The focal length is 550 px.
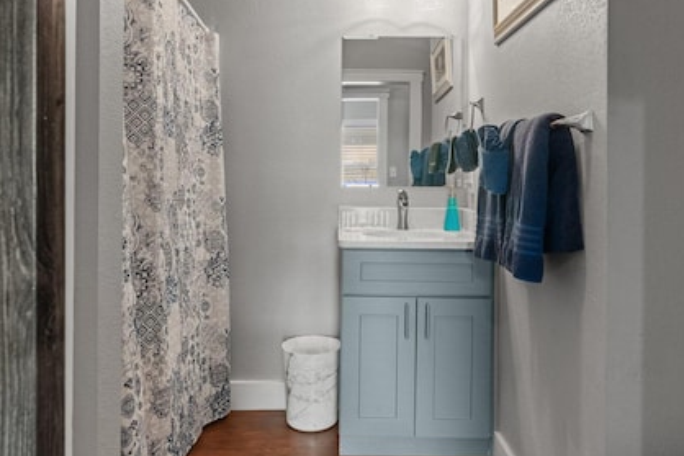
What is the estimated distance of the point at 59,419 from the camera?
1.64 feet

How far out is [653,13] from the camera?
1223 millimetres

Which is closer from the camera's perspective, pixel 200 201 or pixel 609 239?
pixel 609 239

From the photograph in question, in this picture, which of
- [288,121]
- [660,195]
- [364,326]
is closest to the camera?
[660,195]

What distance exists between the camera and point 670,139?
1.25 metres

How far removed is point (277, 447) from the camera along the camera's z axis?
7.84 feet

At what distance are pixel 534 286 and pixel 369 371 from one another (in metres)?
0.78

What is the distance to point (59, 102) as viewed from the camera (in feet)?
1.54

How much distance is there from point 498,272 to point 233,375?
1408mm

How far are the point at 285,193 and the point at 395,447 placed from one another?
1.24 meters

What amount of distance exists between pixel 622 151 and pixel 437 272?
107 cm

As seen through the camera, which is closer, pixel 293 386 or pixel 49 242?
pixel 49 242

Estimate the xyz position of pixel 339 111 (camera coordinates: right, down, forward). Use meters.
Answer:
(-0.01, -0.58, 2.70)

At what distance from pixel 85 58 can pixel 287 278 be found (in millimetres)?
2217

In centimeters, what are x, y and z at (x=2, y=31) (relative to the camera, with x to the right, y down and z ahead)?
(-26, -15, 42)

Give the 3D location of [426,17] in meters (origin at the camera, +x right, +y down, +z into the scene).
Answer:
(0.42, -1.05, 2.67)

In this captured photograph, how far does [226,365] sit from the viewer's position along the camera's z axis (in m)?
2.67

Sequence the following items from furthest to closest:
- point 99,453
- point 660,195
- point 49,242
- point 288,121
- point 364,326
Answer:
point 288,121
point 364,326
point 660,195
point 99,453
point 49,242

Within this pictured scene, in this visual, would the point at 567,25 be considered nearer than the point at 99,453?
No

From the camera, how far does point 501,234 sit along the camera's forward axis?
175cm

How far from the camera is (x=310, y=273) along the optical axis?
2779mm

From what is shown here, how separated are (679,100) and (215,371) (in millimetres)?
2160

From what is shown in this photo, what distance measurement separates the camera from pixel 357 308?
2.24 m
